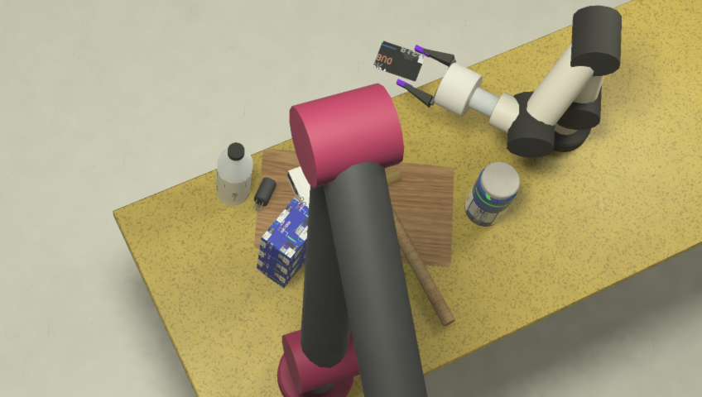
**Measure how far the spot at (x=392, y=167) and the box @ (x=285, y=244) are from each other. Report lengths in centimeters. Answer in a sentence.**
The box @ (x=285, y=244) lies at a distance from the spot at (x=392, y=167) of about 36 centimetres.

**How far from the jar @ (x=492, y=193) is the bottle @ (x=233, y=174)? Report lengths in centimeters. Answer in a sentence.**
Taking depth into account, the bottle @ (x=233, y=174) and the jar @ (x=492, y=193) are 47 centimetres apart.

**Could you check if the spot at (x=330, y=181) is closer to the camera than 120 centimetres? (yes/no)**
no

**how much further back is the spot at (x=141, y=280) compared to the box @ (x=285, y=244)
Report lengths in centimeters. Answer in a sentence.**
Relative to the camera, the spot at (x=141, y=280) is deeper than the box @ (x=285, y=244) by 79 centimetres.

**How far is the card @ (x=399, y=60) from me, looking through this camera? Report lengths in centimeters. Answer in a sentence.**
The distance between the camera and the card @ (x=399, y=60) comes out to 233 centimetres.

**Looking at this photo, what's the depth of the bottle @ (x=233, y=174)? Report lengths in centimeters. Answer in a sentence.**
The distance between the camera and the bottle @ (x=233, y=174) comes out to 223 centimetres.

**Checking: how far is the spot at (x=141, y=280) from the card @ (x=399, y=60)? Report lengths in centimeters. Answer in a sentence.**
The 3D distance between the spot at (x=141, y=280) and the card @ (x=399, y=60) comes to 96 centimetres.

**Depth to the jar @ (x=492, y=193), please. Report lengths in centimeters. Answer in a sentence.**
Along the camera's viewing axis, the jar @ (x=492, y=193) is 226 centimetres out.

